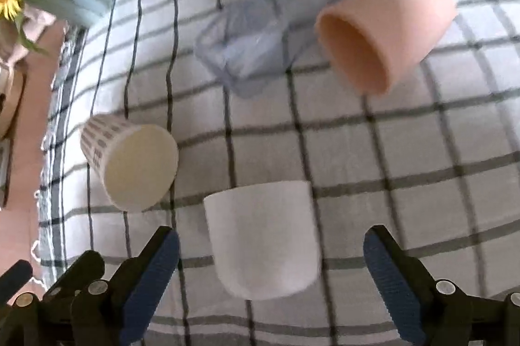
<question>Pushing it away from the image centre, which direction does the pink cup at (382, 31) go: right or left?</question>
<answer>right</answer>
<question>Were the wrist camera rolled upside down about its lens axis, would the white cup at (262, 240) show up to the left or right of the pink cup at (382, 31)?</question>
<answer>right</answer>
